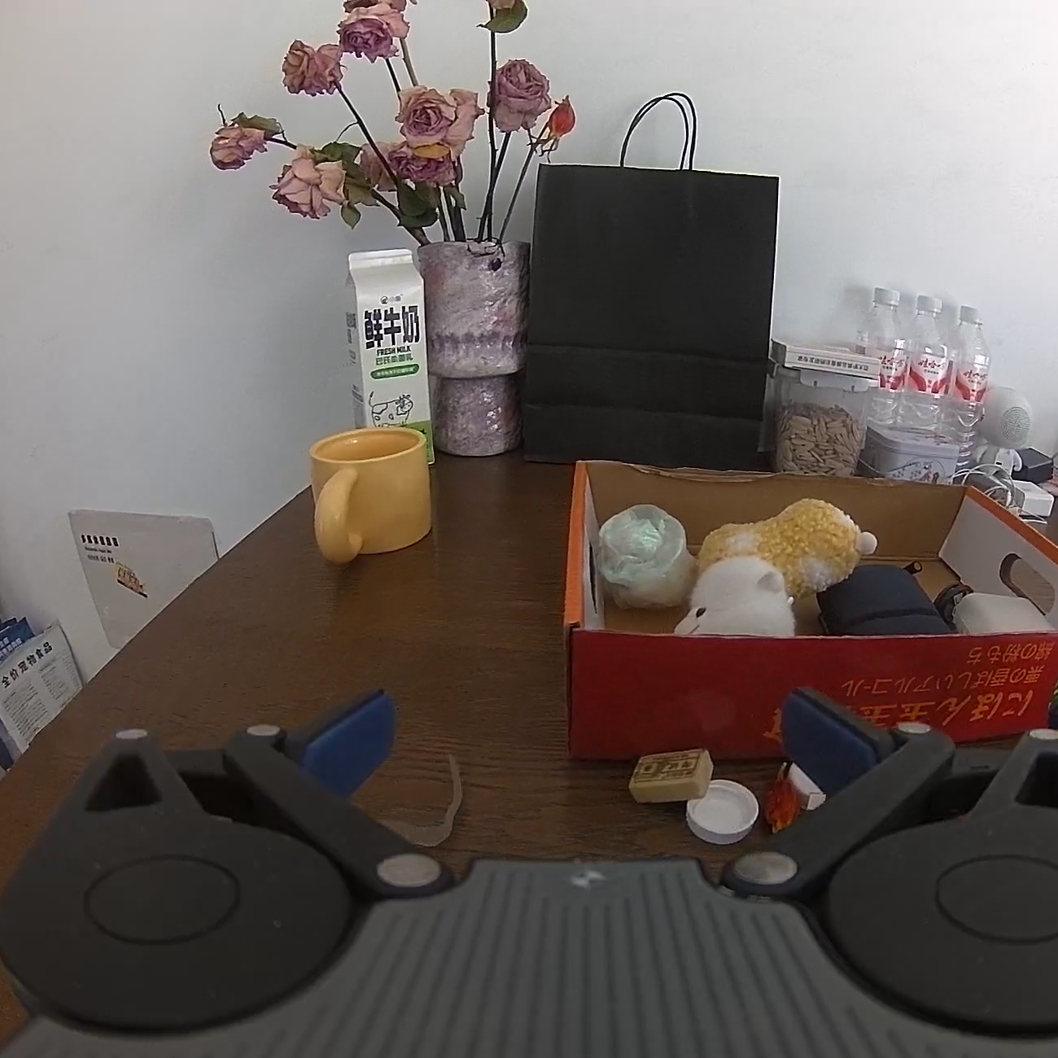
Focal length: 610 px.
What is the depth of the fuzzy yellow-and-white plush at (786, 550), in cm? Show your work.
True span ≈ 4.9 cm
Edge pixels: (775, 516), (801, 595)
Span in the image = √((801 − 775)² + (595 − 516)²) = 83 px
Distance = focal length × true span ÷ span in the image = 610 × 4.9 ÷ 83 = 36.0 cm
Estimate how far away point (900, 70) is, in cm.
51.4
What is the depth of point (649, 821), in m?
0.235
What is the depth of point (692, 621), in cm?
31.0
